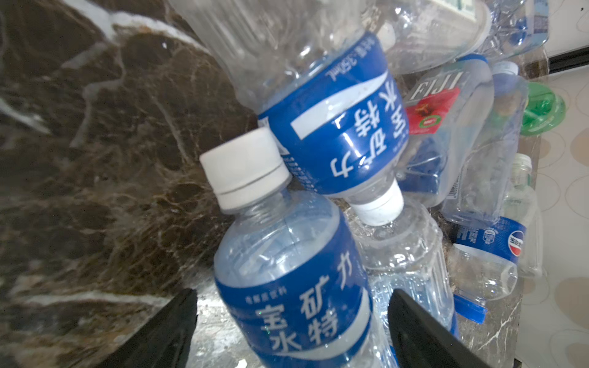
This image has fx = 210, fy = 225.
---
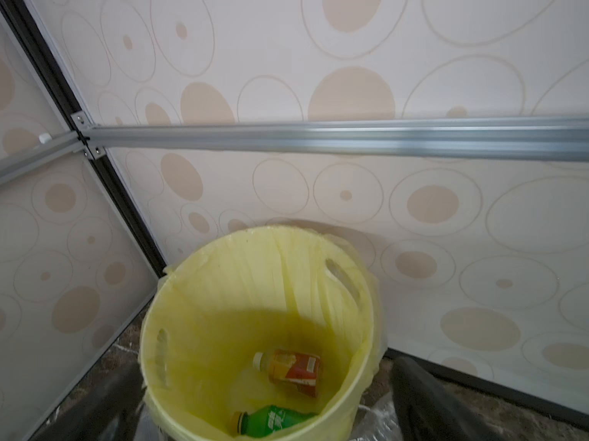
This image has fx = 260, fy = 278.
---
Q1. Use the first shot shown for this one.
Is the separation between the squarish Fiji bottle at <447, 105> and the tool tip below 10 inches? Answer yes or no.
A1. yes

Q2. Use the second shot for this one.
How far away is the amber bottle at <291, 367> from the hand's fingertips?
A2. about 16.5 inches

